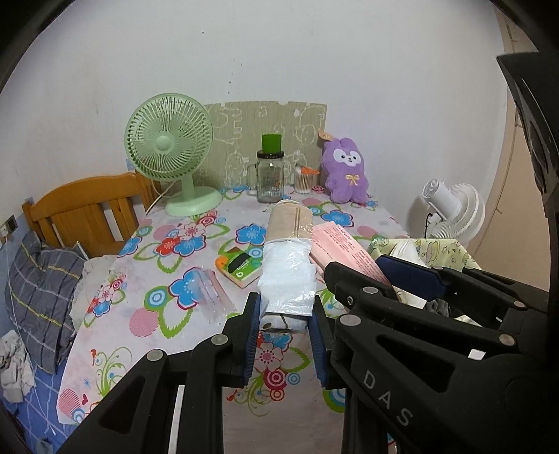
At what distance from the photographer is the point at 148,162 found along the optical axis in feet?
1.285

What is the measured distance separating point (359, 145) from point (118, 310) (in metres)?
0.805

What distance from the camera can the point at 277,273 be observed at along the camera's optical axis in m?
0.124

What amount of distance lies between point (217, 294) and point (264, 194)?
333mm

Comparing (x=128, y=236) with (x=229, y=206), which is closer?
(x=229, y=206)

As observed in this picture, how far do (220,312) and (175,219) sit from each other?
1.090 feet

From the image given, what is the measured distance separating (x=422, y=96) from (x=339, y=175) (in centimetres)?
50.9

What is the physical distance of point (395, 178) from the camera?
73.8 cm

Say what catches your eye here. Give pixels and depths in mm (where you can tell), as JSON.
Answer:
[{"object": "green fan", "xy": [171, 154], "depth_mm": 394}, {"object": "green tissue pack", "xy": [239, 267], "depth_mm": 346}, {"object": "wooden chair", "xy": [87, 210]}, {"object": "flowered table", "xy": [168, 314], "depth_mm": 288}, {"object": "purple plush", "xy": [346, 175], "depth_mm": 578}, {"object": "clear plastic packet", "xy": [210, 293]}]

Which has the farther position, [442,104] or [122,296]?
[442,104]

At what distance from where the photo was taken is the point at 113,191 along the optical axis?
0.583 metres

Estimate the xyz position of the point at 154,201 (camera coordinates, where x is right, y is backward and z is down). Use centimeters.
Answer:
(-43.4, -63.0, -14.6)

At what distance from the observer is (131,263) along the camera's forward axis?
1.228ft

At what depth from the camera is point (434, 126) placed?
23.83 inches

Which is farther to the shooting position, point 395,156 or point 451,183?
point 451,183

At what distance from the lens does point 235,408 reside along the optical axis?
0.618ft

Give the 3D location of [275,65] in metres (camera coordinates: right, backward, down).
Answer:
(-0.019, -0.473, -0.528)

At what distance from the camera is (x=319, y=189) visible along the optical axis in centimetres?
69.0
